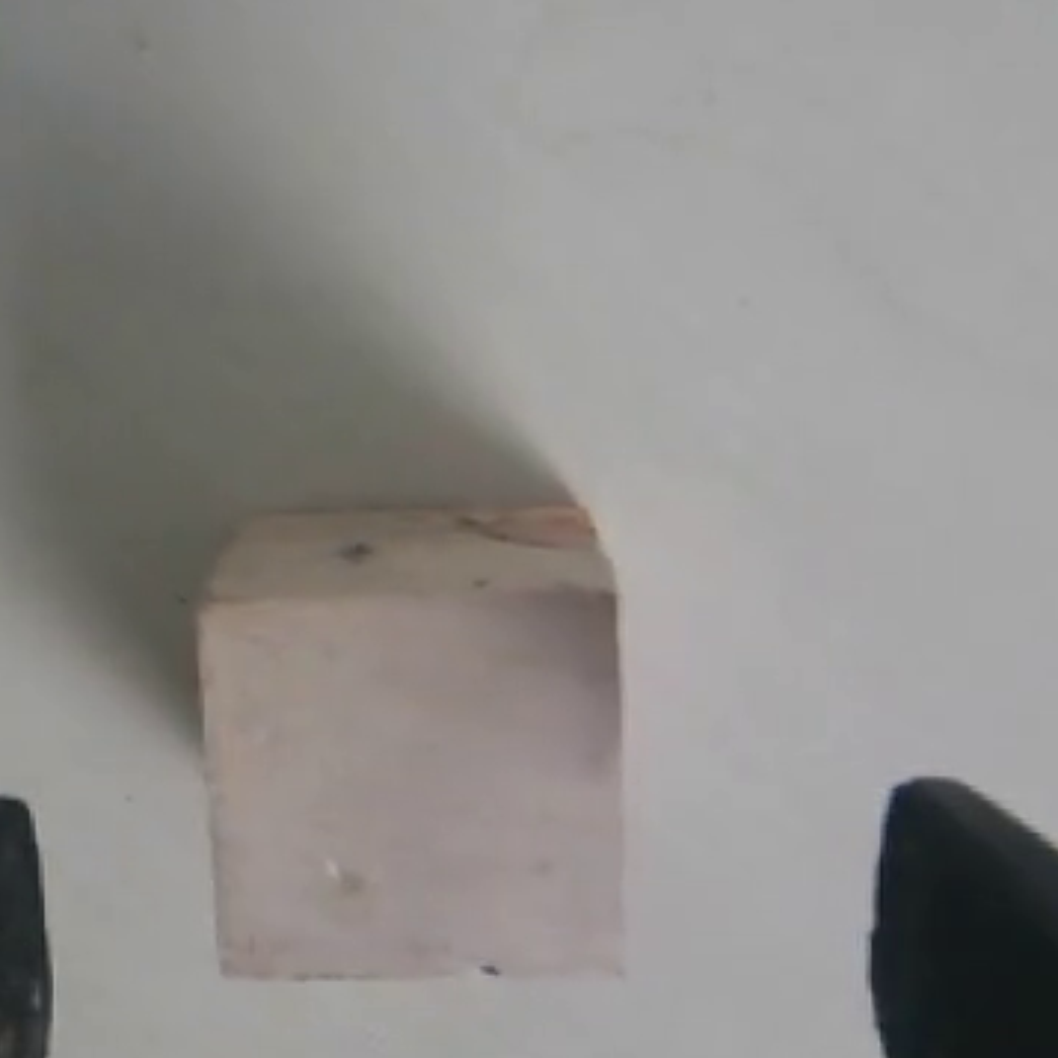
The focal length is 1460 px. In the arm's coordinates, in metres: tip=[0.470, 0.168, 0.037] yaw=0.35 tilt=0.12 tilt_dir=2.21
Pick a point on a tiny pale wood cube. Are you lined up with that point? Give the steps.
Tiny pale wood cube: pixel (410, 668)
Going straight down, the gripper lands at: (463, 797)
Gap right in the image ≈ -0.006 m
Gap up in the image ≈ 0.013 m
Image right, in the arm's axes = (cos(yaw), sin(yaw)) = (cos(0.35), sin(0.35)) = (0.939, 0.343)
Image up, in the arm's axes = (-sin(yaw), cos(yaw)) = (-0.343, 0.939)
Move = gap right × image right + gap up × image up = -0.006 × (0.939, 0.343) + 0.013 × (-0.343, 0.939) = (-0.010, 0.010) m
Target = tip + move = (0.470, 0.168) + (-0.010, 0.010) = (0.460, 0.178) m
Length of the move = √((-0.010)² + 0.010²) = 0.014 m
Lined up (within 0.02 m)? 0.014 < 0.02, so yes
